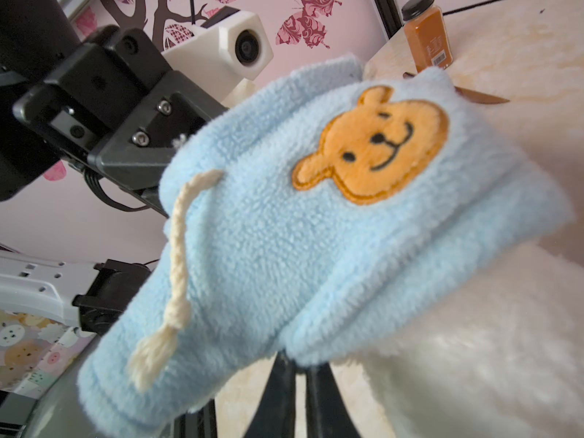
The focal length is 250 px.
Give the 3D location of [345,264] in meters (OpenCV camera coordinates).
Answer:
(0.014, 0.011, 0.063)

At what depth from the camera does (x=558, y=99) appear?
240 mm

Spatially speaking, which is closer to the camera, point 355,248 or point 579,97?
point 355,248

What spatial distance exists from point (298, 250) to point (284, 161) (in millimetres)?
24

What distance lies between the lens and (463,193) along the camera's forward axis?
0.054m

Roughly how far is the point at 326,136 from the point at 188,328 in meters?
0.064

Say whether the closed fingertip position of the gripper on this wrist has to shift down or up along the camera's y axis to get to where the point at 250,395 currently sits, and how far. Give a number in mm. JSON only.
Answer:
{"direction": "down", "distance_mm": 133}

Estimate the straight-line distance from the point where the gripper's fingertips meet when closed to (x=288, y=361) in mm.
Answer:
19

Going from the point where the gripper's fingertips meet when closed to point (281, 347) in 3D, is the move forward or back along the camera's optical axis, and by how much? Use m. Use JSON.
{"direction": "back", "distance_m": 0.021}

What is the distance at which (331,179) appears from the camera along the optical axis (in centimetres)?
6.6

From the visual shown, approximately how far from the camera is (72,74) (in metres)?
0.115

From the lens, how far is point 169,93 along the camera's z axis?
133 mm

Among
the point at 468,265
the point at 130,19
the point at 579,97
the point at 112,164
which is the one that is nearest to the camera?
the point at 468,265

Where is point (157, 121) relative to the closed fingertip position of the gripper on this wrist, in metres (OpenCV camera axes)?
(-0.073, -0.094, 0.034)

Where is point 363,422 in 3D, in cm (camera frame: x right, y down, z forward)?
(5.6, 14.9, 19.8)

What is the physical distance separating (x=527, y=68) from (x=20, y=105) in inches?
18.15

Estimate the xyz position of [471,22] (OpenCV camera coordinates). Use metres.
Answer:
(0.319, -0.327, 0.412)

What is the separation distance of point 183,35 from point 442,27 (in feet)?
1.604

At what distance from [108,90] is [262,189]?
4.59 inches

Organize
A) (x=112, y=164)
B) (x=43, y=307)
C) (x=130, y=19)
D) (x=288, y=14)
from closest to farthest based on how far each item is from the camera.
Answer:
(x=112, y=164) → (x=43, y=307) → (x=130, y=19) → (x=288, y=14)

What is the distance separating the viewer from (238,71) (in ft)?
0.578

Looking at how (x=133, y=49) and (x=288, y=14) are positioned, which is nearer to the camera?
(x=133, y=49)

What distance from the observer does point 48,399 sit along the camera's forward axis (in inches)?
24.05

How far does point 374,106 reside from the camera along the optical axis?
2.57 inches

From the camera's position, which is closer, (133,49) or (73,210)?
(133,49)

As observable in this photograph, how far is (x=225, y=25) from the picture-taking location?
0.163m
